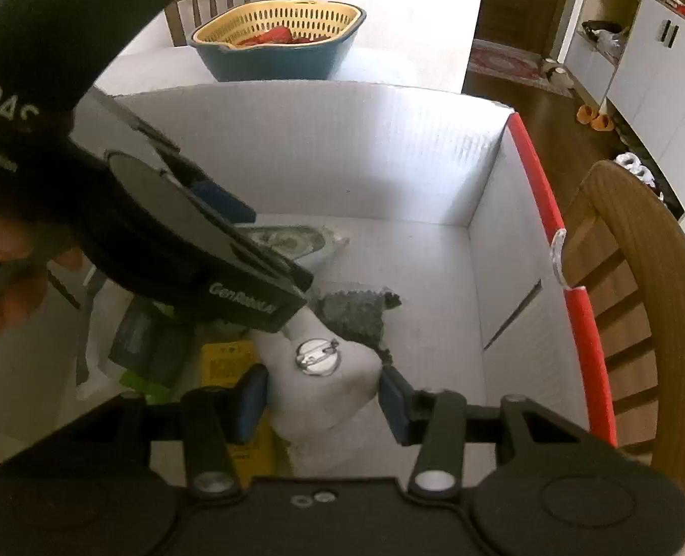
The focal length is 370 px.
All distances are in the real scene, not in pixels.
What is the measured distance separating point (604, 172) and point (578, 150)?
1742mm

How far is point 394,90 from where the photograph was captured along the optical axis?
0.634 feet

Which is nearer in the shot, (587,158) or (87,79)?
(87,79)

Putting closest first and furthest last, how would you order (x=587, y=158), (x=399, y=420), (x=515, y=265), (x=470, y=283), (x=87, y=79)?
1. (x=87, y=79)
2. (x=399, y=420)
3. (x=515, y=265)
4. (x=470, y=283)
5. (x=587, y=158)

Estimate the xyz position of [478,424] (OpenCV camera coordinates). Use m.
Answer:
(0.035, 0.037, 0.086)

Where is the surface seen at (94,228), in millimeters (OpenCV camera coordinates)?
(-62, -13, 78)

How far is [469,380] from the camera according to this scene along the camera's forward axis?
0.708 ft

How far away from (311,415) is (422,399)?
0.04 meters

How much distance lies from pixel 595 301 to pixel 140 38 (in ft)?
6.12

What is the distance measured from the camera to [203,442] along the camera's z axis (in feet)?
0.22

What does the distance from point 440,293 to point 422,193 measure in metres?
0.07

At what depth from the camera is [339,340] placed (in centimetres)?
14.2

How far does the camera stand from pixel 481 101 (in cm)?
19.1

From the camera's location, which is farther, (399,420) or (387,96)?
(387,96)

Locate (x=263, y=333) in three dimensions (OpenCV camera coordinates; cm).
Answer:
(-3.2, 2.2, 14.8)

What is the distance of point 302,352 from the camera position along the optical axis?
5.25 inches

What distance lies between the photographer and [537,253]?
0.16 m

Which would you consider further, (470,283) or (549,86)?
(549,86)

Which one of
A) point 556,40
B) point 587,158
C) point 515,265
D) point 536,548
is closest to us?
point 536,548

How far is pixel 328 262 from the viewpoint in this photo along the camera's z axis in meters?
0.26

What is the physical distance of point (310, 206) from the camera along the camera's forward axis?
0.27m

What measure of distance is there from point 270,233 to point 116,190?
0.15 metres

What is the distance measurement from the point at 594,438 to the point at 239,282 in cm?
10.4
